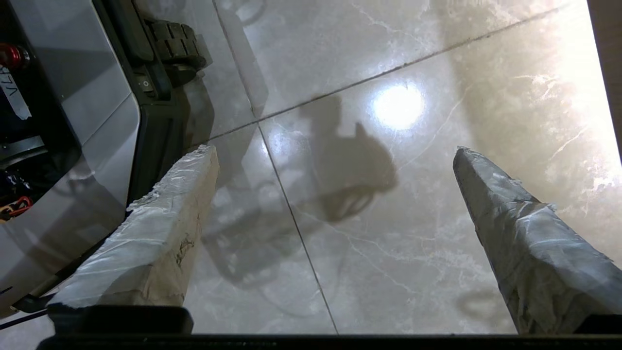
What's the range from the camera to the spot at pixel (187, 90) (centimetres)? approx. 57.8 cm
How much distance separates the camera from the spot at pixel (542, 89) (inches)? approx. 19.1 in
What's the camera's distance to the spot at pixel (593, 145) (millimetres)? approx. 491 mm
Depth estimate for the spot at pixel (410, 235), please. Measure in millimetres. approx. 564 mm
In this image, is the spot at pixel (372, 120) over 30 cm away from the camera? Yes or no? yes
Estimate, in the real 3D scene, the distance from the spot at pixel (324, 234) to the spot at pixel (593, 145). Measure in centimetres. approx. 46.1 cm
